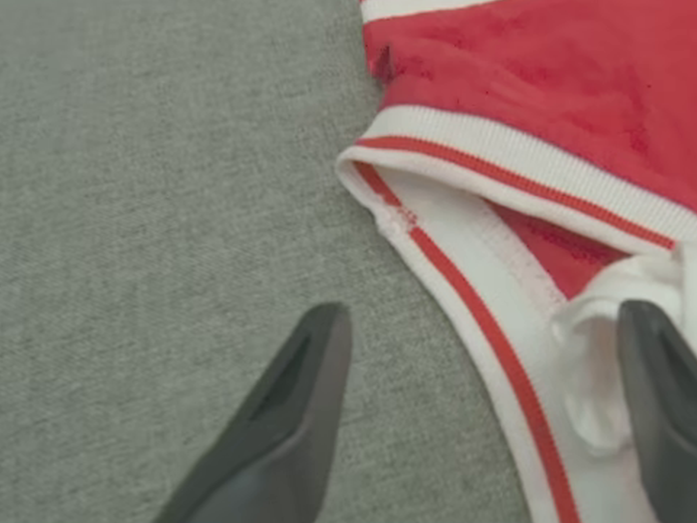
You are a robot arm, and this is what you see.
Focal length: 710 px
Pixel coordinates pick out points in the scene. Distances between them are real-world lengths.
- the spot at (574, 183) to the spot at (598, 55) straight line: 4.3 centimetres
- distance camera to the spot at (652, 374): 8.4 centimetres
- direct distance the spot at (50, 314)–the spot at (86, 259): 1.5 centimetres
